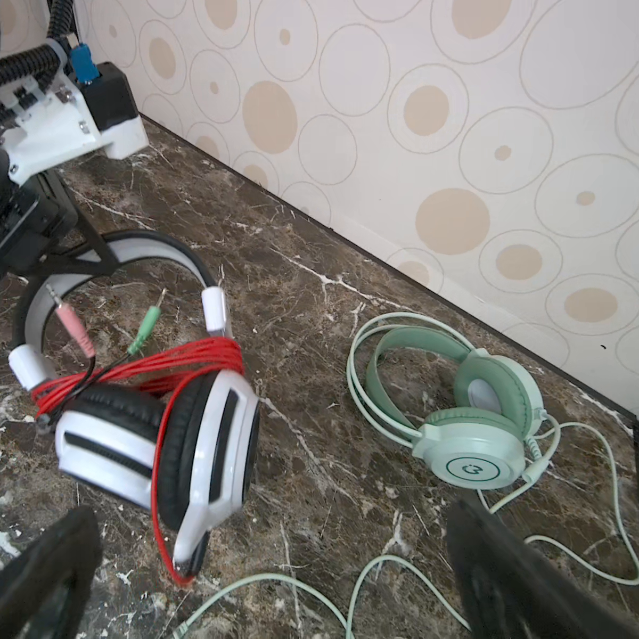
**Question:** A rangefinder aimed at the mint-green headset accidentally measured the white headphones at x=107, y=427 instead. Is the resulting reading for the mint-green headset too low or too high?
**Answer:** too low

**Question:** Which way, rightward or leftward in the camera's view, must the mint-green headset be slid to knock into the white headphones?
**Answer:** leftward

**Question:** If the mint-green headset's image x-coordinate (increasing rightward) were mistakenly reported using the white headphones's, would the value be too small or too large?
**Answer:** too small

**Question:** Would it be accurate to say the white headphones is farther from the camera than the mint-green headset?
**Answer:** no

